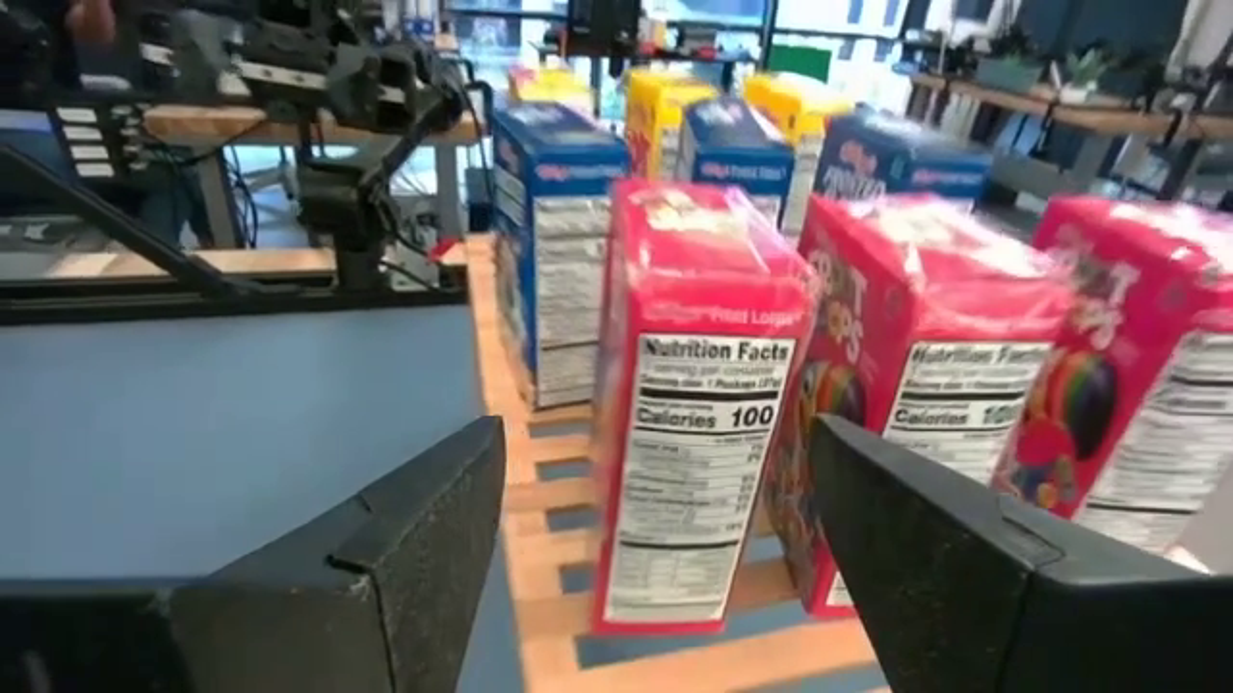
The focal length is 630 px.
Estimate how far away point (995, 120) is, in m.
3.52
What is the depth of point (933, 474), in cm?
7.9
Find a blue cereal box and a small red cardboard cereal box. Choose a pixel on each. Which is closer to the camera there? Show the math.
Blue cereal box: pixel (734, 145), depth ≈ 24.9 cm
Small red cardboard cereal box: pixel (708, 280), depth ≈ 15.1 cm
Compare the depths: 15.1 < 24.9
Answer: small red cardboard cereal box
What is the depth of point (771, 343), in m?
0.16
